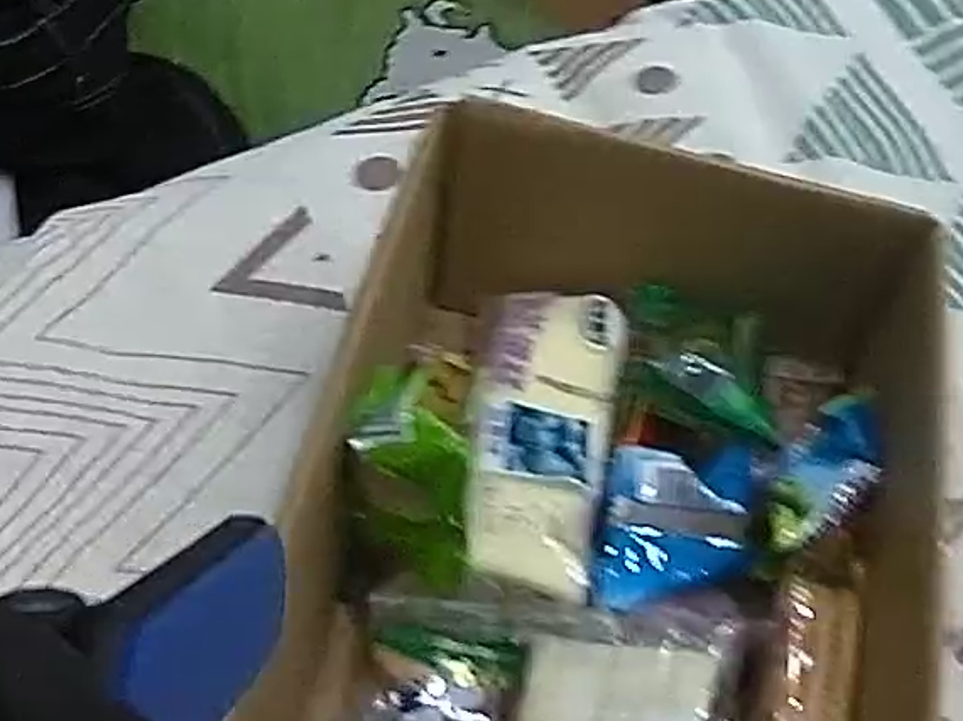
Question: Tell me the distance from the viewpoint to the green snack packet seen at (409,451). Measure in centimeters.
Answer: 29.7

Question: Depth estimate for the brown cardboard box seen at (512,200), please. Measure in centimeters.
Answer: 38.7

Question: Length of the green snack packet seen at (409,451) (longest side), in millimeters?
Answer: 53

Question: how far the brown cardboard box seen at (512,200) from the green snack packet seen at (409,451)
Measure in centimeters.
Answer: 11.1

